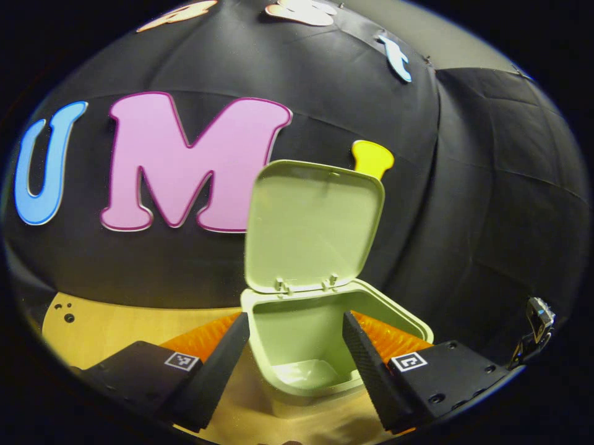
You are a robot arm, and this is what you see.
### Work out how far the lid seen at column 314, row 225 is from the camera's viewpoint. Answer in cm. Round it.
23 cm

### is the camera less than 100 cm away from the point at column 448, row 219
yes

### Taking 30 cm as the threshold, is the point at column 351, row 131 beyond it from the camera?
yes

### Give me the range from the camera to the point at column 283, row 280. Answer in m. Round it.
0.24 m

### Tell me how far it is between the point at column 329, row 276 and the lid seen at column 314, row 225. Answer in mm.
98 mm

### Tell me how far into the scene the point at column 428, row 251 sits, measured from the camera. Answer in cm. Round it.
62 cm

